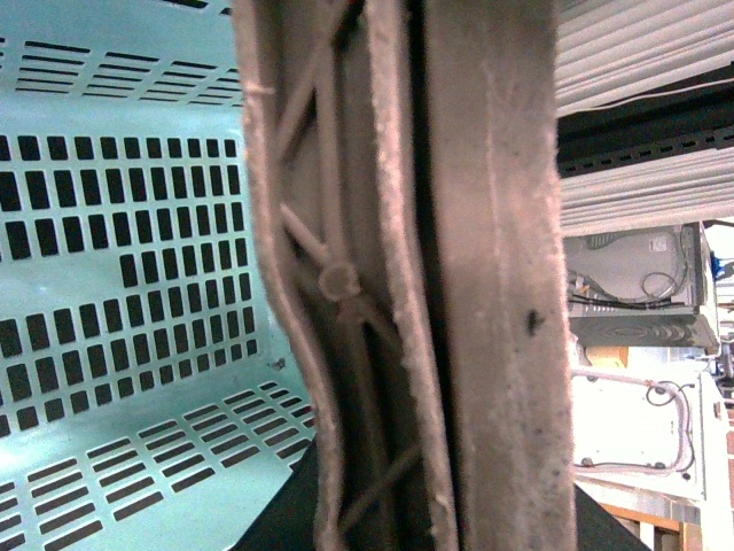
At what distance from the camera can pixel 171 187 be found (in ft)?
0.985

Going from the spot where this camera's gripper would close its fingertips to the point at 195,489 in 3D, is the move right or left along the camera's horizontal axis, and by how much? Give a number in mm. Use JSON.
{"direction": "left", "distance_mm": 104}

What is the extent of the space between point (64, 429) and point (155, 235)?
0.129 metres

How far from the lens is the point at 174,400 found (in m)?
0.315

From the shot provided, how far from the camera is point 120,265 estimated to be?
0.286m

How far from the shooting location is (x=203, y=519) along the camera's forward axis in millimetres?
236

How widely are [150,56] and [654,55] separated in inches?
22.49

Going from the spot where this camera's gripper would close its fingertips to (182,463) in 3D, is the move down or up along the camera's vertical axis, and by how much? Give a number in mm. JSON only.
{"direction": "down", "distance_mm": 88}

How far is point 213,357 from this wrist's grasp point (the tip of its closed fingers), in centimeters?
26.6

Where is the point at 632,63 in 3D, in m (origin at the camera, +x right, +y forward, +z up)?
(0.323, 0.550, 0.263)

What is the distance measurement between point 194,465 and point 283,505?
24.3 cm

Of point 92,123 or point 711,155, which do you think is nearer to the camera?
point 92,123

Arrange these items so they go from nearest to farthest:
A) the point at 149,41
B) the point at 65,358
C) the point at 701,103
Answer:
the point at 149,41, the point at 65,358, the point at 701,103

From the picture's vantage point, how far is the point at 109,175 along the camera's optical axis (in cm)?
27.3

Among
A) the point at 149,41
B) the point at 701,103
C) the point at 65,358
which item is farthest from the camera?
the point at 701,103

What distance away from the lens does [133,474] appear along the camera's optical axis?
26.2cm

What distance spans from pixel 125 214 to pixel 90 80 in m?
0.081

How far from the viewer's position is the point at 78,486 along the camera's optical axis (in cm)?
25.2

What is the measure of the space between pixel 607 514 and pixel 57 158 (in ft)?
0.982

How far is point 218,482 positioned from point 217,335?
0.363 feet

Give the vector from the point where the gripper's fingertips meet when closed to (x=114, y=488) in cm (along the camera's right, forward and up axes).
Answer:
(-14.8, 14.9, -9.4)

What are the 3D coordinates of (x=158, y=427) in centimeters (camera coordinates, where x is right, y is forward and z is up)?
(-13.8, 30.3, -9.8)

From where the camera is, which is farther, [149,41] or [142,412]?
[142,412]

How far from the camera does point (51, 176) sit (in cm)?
25.3

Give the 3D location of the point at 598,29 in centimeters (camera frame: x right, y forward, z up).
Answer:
(26.1, 50.9, 28.2)

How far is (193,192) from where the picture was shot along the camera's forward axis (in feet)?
1.020
